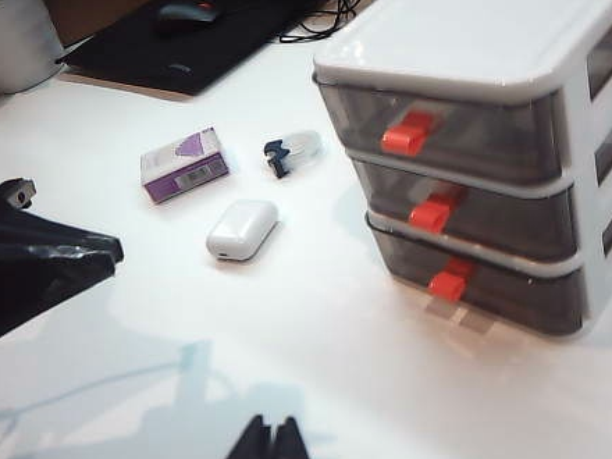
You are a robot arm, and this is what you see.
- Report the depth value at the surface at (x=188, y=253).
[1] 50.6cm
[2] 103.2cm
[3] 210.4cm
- [1] 50.6cm
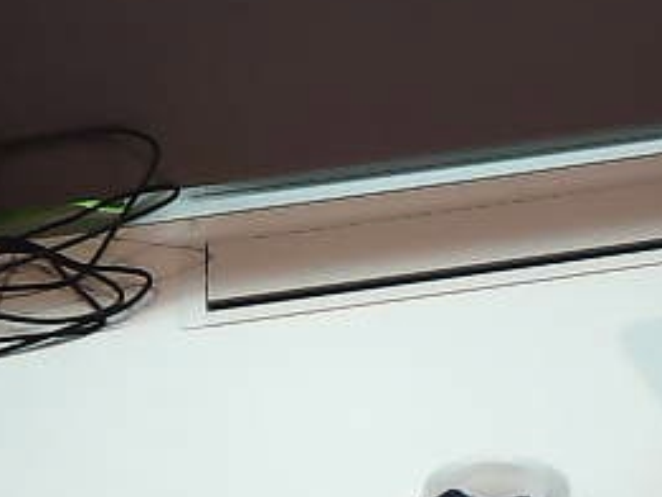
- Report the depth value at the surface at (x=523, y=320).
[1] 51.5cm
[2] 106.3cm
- [1] 51.5cm
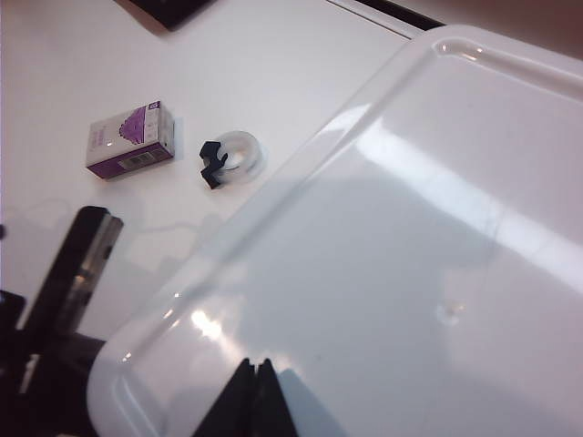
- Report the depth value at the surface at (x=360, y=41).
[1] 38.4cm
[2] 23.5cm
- [1] 38.4cm
